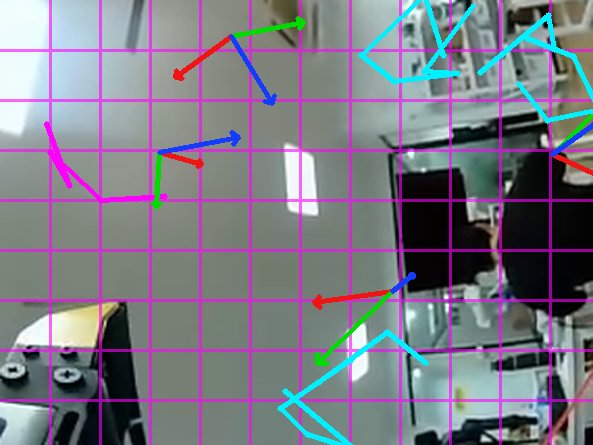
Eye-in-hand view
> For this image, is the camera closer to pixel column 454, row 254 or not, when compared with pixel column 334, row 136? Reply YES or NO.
YES
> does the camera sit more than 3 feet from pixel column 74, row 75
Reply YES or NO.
YES
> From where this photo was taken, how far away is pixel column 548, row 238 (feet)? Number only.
4.0
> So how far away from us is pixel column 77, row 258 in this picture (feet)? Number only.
5.9
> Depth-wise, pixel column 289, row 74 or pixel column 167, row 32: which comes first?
pixel column 167, row 32
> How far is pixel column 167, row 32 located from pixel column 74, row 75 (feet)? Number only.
2.7
